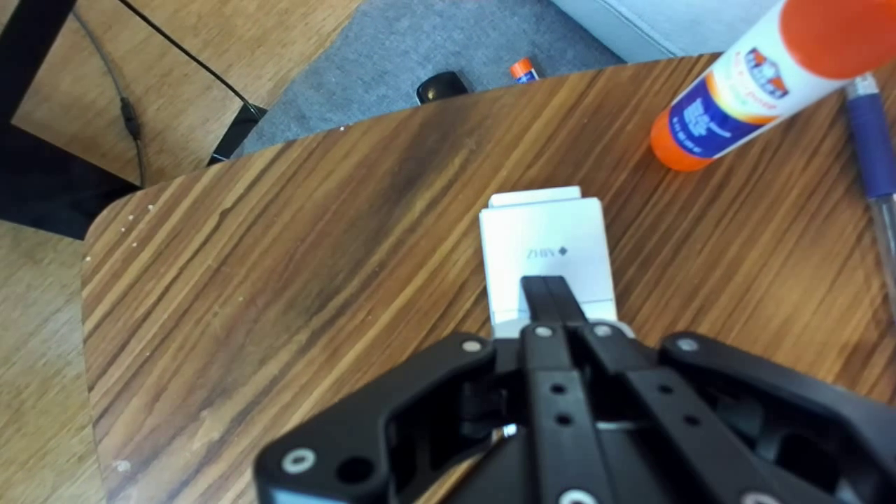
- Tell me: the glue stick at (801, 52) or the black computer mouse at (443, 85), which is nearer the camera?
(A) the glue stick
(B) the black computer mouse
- A
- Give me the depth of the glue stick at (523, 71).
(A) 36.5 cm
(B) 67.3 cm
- B
